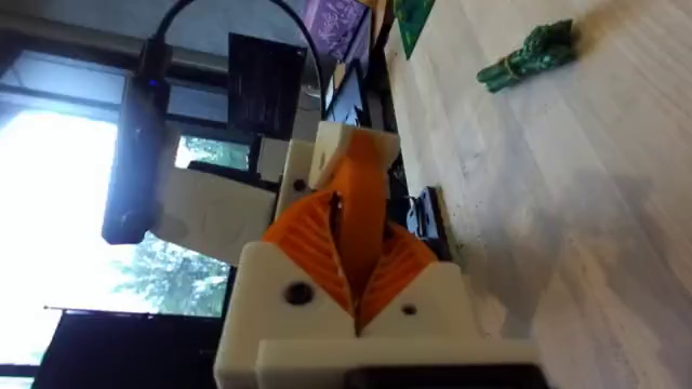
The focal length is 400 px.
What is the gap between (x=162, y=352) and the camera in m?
1.55

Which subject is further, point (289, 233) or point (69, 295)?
point (69, 295)

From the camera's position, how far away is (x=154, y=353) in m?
1.54

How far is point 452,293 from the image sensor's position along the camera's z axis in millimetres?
153

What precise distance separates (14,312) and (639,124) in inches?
134.52

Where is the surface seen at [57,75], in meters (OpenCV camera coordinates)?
(-2.249, -0.874, 3.030)

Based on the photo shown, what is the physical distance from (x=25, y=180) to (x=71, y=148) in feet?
1.28

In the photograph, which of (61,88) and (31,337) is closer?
(31,337)

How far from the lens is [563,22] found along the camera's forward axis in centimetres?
28.4

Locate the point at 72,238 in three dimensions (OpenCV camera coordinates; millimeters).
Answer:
(-2079, 372, 2956)

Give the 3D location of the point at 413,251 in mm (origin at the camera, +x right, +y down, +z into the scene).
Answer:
(27, 27, 171)

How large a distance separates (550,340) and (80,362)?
1.74 m

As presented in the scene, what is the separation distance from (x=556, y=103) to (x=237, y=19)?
3174 mm

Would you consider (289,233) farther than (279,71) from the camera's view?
No

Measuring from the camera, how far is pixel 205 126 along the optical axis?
320.7cm

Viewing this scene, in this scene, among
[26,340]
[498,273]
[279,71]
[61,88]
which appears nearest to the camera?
[498,273]

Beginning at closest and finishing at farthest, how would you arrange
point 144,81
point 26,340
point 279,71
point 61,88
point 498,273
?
1. point 144,81
2. point 498,273
3. point 279,71
4. point 26,340
5. point 61,88

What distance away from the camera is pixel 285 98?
2057mm

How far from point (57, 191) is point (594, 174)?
12.058ft

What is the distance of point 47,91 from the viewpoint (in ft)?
10.07

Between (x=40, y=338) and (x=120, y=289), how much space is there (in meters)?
0.53

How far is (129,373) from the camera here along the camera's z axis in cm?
146.1

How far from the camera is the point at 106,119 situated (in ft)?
10.42
